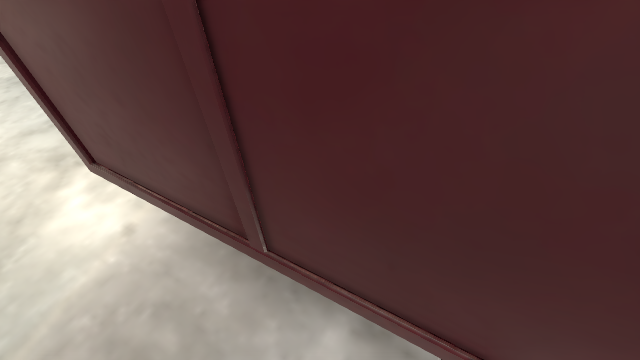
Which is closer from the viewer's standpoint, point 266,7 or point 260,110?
point 266,7

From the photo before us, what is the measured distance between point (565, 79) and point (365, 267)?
0.782ft

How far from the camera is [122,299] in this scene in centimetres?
64.7

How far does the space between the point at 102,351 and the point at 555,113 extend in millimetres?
757

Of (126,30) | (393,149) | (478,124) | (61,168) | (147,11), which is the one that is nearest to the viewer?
(478,124)

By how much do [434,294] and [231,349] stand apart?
17.28 inches

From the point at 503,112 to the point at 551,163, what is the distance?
1.46 inches

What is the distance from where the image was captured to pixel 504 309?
0.252 m

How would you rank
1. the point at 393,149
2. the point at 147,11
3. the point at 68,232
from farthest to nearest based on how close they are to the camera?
the point at 68,232
the point at 147,11
the point at 393,149

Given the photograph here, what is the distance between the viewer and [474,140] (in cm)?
17.2

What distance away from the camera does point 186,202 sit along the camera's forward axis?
1.535ft

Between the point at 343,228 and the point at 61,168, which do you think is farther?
the point at 61,168

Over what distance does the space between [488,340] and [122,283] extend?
70.2 cm

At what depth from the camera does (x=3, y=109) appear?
1.225 metres

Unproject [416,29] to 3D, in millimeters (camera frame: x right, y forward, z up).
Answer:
(47, 150, 73)

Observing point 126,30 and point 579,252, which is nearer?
point 579,252

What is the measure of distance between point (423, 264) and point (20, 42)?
0.551 metres

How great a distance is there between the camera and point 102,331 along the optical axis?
603mm

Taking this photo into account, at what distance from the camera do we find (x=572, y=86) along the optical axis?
0.133 m

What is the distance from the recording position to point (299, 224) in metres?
0.334

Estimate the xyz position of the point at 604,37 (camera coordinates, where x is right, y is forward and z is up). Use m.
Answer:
(0.108, 0.119, 0.054)

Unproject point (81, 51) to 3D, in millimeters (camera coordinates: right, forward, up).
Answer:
(-255, 333, 138)

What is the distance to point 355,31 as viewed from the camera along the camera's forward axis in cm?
16.6
